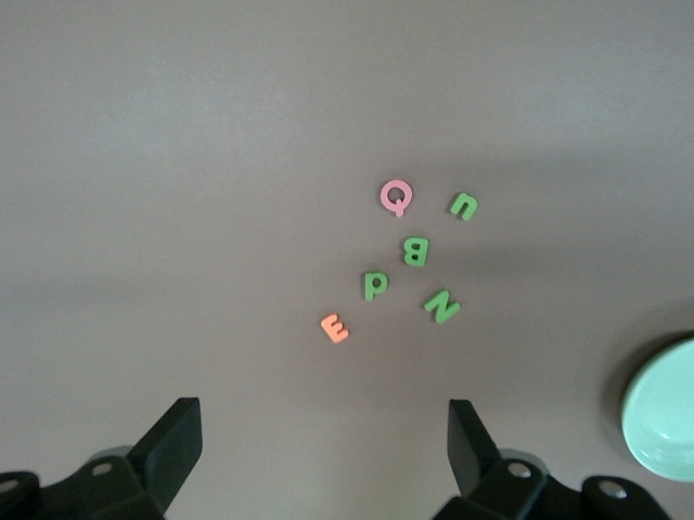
**Would a 63 cm advance of the TCP along its approach vector fall short of the green letter near x=415, y=246?**
no

**Along the gripper's pointing direction, how far is the fingertip plane from the orange letter near x=333, y=327? Round it.**
32 cm

**Am I to the right of the green letter near x=415, y=246, meaning I should slide left?**
no

